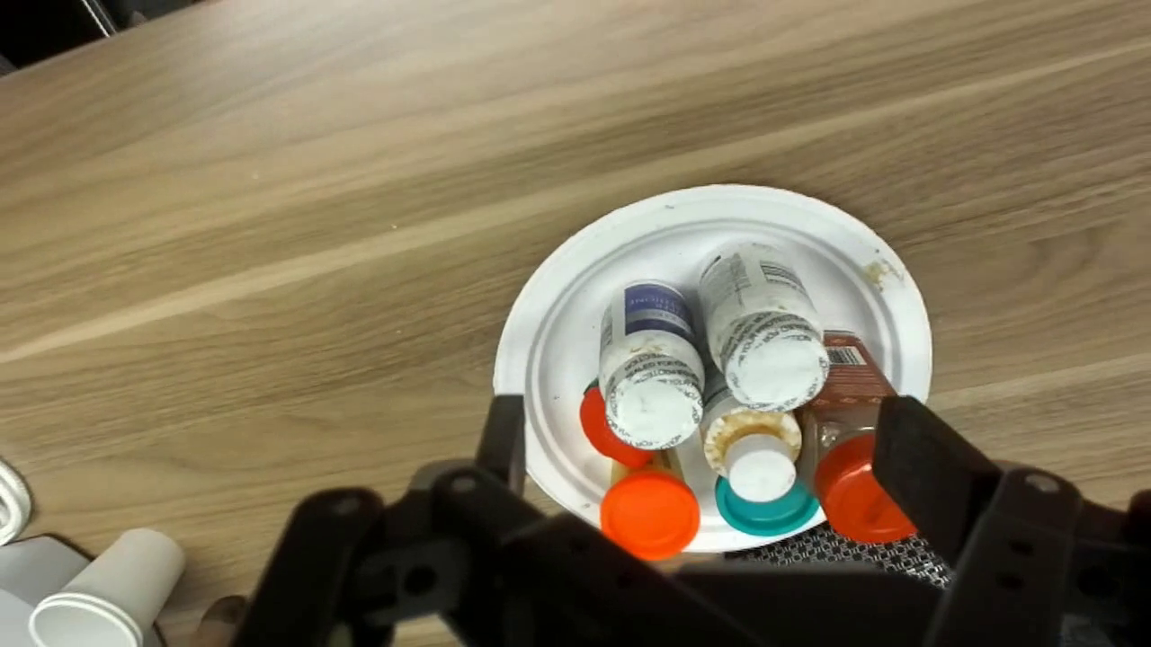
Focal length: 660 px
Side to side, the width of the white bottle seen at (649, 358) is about 4.2cm.
